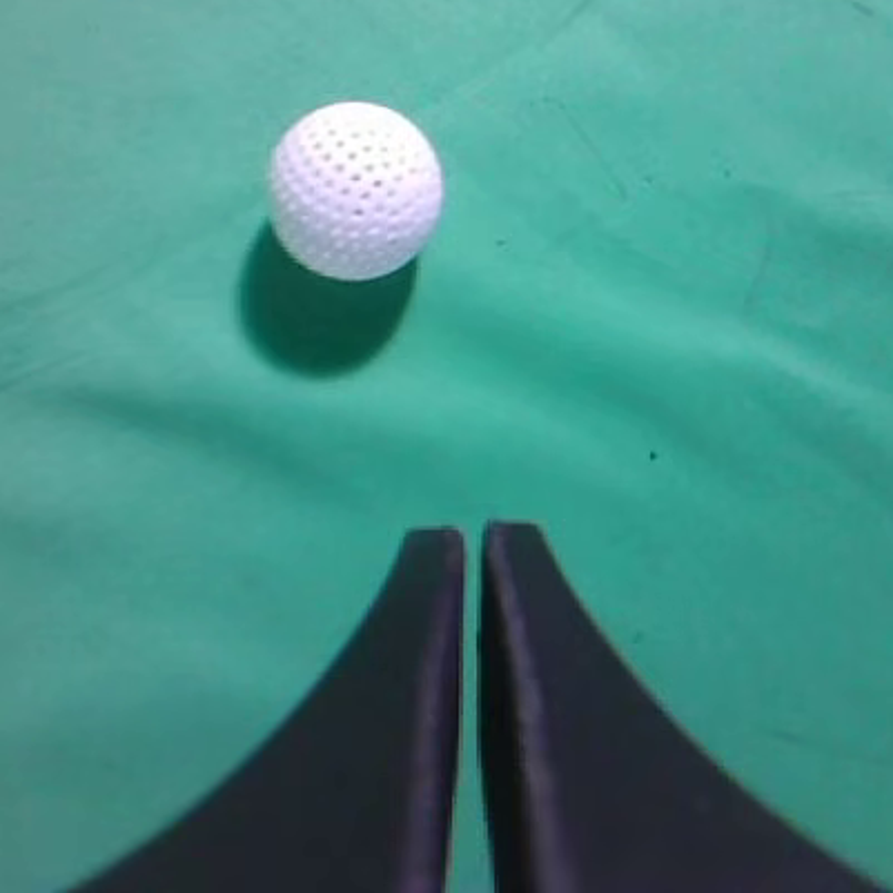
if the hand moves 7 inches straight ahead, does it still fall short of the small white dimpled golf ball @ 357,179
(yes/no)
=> no
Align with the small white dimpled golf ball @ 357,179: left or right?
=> left
